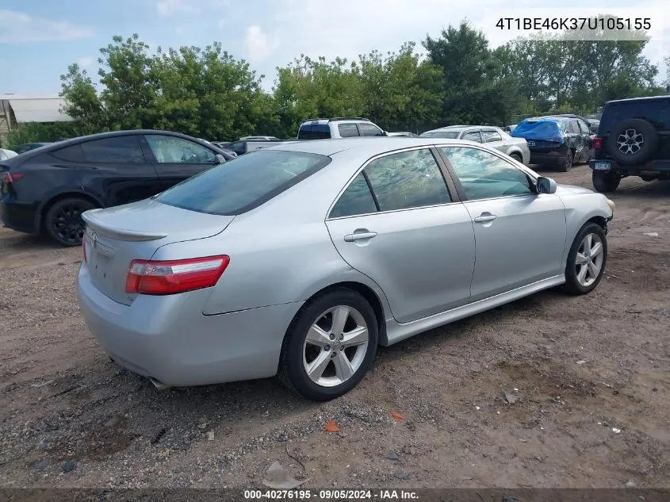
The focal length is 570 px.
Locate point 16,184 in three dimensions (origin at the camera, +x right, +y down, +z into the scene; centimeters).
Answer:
(-425, -89, 755)

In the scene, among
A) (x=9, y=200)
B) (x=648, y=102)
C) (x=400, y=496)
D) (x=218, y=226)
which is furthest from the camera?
(x=648, y=102)

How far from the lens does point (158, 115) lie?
76.0ft

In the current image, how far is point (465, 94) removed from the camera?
3372 centimetres

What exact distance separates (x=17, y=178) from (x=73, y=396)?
16.6 feet

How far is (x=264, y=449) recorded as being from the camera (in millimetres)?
2992

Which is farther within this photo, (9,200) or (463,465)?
(9,200)

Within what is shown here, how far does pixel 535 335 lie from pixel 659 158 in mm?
7503

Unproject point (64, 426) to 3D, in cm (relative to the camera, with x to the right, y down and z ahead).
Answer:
(-156, 101, 327)

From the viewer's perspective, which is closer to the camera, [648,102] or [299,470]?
[299,470]

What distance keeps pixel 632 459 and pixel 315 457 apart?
159 centimetres

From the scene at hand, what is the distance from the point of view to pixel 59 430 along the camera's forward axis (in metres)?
3.23

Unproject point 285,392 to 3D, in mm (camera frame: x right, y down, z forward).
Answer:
(-316, 897, 3578)

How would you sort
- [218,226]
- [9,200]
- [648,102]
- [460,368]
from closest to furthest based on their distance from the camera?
[218,226], [460,368], [9,200], [648,102]

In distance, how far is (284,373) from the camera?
327cm

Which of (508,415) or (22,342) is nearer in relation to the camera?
(508,415)

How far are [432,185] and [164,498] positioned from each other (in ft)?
8.62

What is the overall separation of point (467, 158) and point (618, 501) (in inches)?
103

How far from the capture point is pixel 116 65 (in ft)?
75.9

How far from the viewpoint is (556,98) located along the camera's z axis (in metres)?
79.6

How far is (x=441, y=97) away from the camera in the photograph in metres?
32.8

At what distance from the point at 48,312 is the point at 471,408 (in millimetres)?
3971

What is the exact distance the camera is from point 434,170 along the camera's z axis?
4.12m
